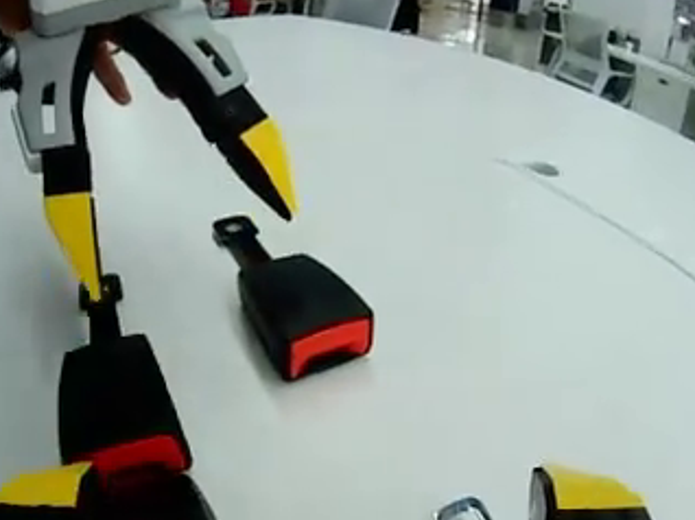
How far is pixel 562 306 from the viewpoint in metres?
0.288

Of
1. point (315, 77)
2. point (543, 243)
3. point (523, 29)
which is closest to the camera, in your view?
point (543, 243)

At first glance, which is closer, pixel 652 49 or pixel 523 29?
pixel 652 49

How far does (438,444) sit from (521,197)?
29.8 centimetres

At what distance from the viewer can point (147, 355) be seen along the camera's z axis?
0.191 meters

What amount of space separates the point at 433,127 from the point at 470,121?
0.078m

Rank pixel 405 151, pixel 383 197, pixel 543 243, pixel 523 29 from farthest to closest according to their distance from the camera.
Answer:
1. pixel 523 29
2. pixel 405 151
3. pixel 383 197
4. pixel 543 243

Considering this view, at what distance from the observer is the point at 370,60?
0.926m

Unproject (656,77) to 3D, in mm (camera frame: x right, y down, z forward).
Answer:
(1972, -1139, 2264)

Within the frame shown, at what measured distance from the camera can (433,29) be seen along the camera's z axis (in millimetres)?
4815

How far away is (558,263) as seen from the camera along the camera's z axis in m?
0.334

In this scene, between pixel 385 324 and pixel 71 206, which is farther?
pixel 385 324

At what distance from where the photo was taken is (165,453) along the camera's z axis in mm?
155

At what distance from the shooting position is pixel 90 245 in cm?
18.5

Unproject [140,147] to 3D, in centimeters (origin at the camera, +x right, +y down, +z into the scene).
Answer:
(-22.9, -12.9, 47.2)

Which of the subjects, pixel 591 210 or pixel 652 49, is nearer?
pixel 591 210

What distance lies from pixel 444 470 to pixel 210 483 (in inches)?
3.96

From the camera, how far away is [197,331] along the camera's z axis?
0.803 ft

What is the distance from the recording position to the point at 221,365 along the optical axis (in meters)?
0.226

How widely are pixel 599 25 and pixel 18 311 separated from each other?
2.996 metres

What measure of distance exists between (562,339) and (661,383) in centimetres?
7.5

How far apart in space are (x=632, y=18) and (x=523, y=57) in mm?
1366

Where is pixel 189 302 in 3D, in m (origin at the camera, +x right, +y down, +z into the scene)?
(-0.094, 0.025, 0.264)
